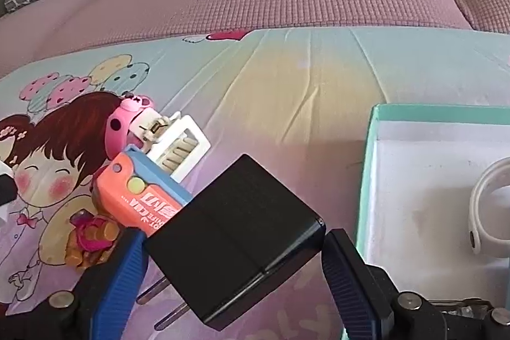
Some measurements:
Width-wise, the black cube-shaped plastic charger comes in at 5 cm.
